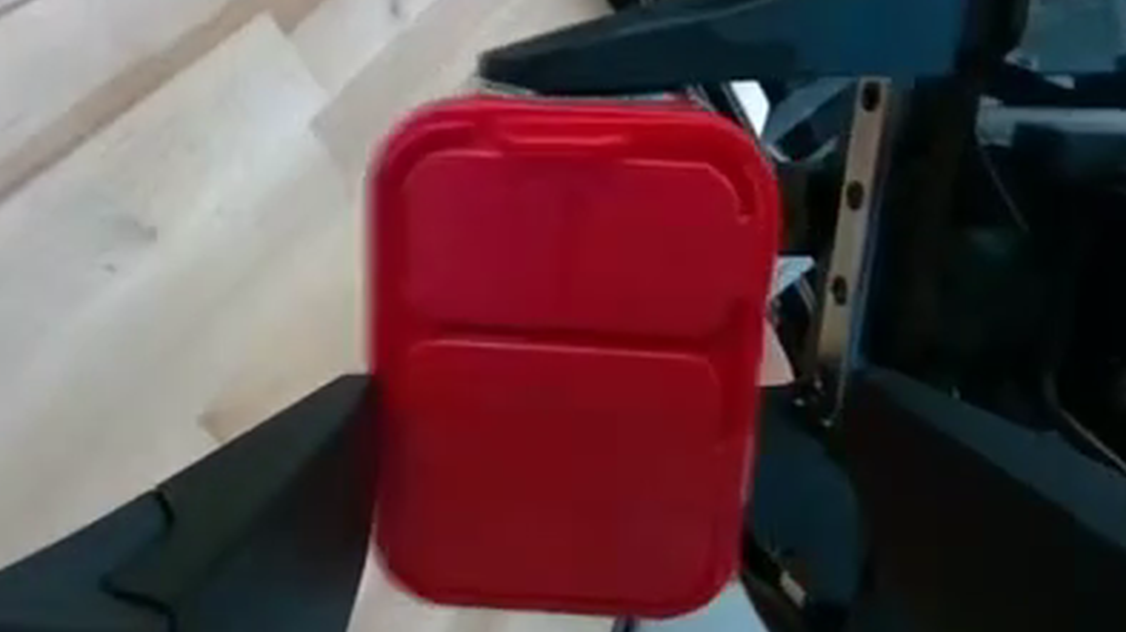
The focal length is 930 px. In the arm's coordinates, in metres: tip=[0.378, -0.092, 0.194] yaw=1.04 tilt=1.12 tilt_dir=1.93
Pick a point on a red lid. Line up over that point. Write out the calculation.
Red lid: pixel (570, 341)
Going straight down, the gripper lands at: (618, 408)
Offset right in the image ≈ -0.009 m
Offset up in the image ≈ 0.006 m
Image right, in the arm's axes = (cos(yaw), sin(yaw)) = (cos(1.04), sin(1.04)) = (0.506, 0.862)
Image up, in the arm's axes = (-sin(yaw), cos(yaw)) = (-0.862, 0.506)
Move = offset right × image right + offset up × image up = -0.009 × (0.506, 0.862) + 0.006 × (-0.862, 0.506) = (-0.010, -0.005) m
Target = tip + move = (0.378, -0.092) + (-0.010, -0.005) = (0.368, -0.097) m
Length of the move = √((-0.010)² + (-0.005)²) = 0.011 m
Already lined up (within 0.02 m)? 0.011 < 0.02, so yes
